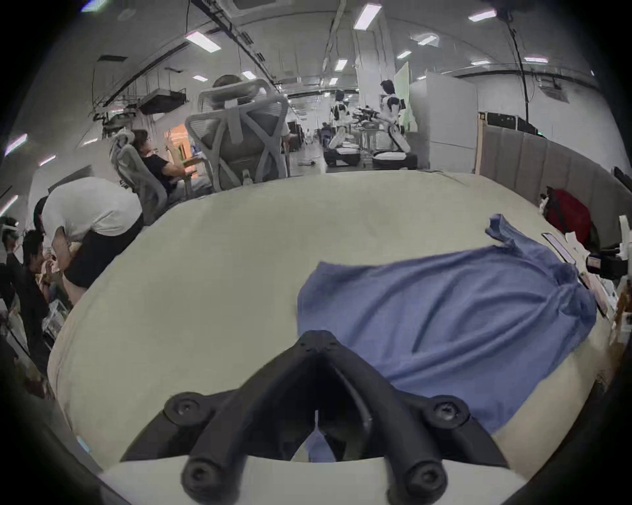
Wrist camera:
Given point (423, 305) and point (252, 243), return the one farther from the camera.
point (252, 243)
Point (467, 308) and point (391, 108): which of them is farther from the lens?
point (391, 108)
Which of these two is further from the camera: point (382, 319), point (279, 256)?
point (279, 256)
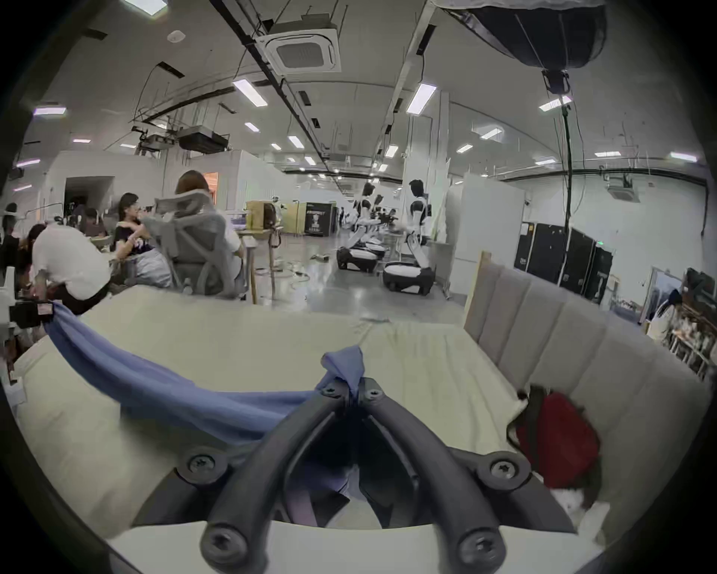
Given point (485, 138) and point (395, 424), return the one farther from the camera.
point (485, 138)
Point (301, 262) and point (485, 225): which of them is farther from the lens?
point (301, 262)
Which of these two is further from the camera: point (523, 157), point (367, 313)?
point (523, 157)
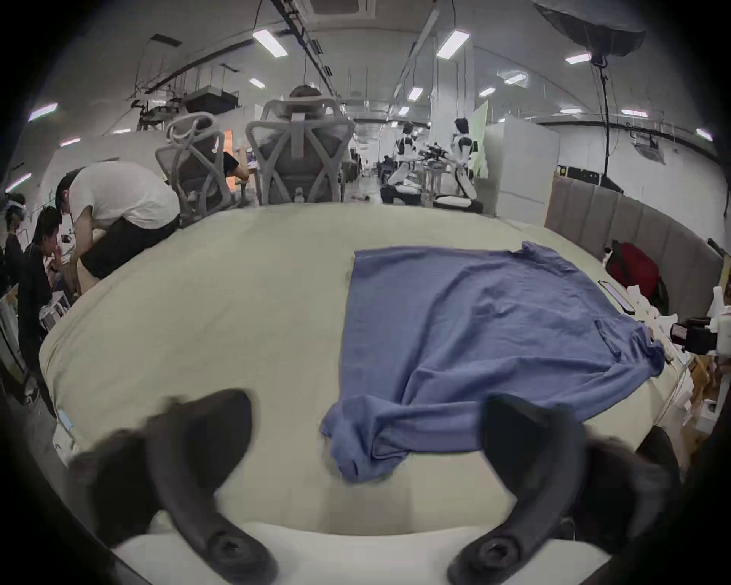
Given point (453, 264) and point (521, 323), return the one farther from the camera.
point (453, 264)
Point (519, 302) and point (425, 382): which of them is farther from the lens?
point (519, 302)
Which of these two is further from the camera: point (181, 327), point (516, 368)?
point (181, 327)
